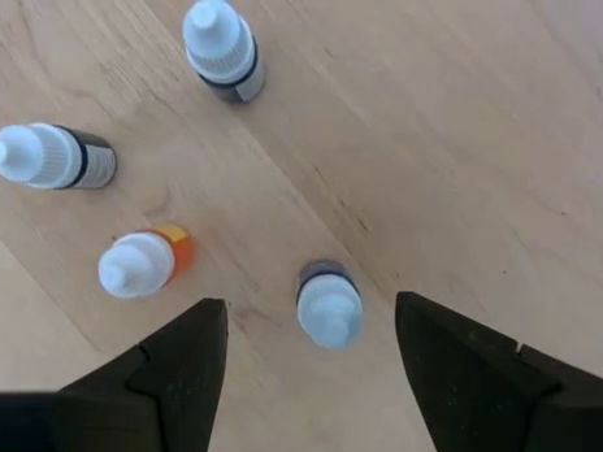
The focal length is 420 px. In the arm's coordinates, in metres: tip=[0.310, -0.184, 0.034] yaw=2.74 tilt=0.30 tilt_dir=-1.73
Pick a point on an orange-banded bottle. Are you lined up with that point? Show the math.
Orange-banded bottle: pixel (150, 255)
Where the gripper would land: (312, 307)
Gap right in the image ≈ -0.043 m
Gap up in the image ≈ 0.013 m
Image right, in the arm's axes = (cos(yaw), sin(yaw)) = (cos(2.74), sin(2.74)) = (-0.920, 0.391)
Image up, in the arm's axes = (-sin(yaw), cos(yaw)) = (-0.391, -0.920)
Move = gap right · image right + gap up · image up = -0.043 · (-0.920, 0.391) + 0.013 · (-0.391, -0.920) = (0.034, -0.029) m
New position = tip + move = (0.310, -0.184) + (0.034, -0.029) = (0.344, -0.213) m
Length of the move = √(0.034² + (-0.029)²) = 0.045 m
Lined up (within 0.02 m)? 0.045 ≥ 0.02, so no
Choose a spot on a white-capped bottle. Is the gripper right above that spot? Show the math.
White-capped bottle: pixel (43, 155)
Where the gripper would land: (312, 307)
Gap right in the image ≈ -0.069 m
Gap up in the image ≈ 0.039 m
Image right, in the arm's axes = (cos(yaw), sin(yaw)) = (cos(2.74), sin(2.74)) = (-0.920, 0.391)
Image up, in the arm's axes = (-sin(yaw), cos(yaw)) = (-0.391, -0.920)
Move = gap right · image right + gap up · image up = -0.069 · (-0.920, 0.391) + 0.039 · (-0.391, -0.920) = (0.048, -0.063) m
New position = tip + move = (0.310, -0.184) + (0.048, -0.063) = (0.358, -0.247) m
Length of the move = √(0.048² + (-0.063)²) = 0.079 m
Lined up (within 0.02 m)? 0.079 ≥ 0.02, so no
